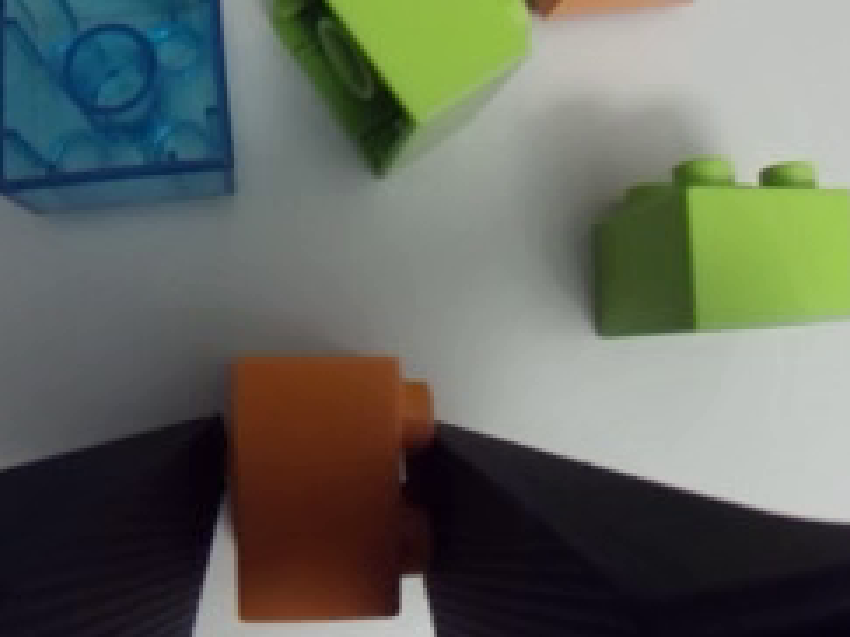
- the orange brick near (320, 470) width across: 0.020 m
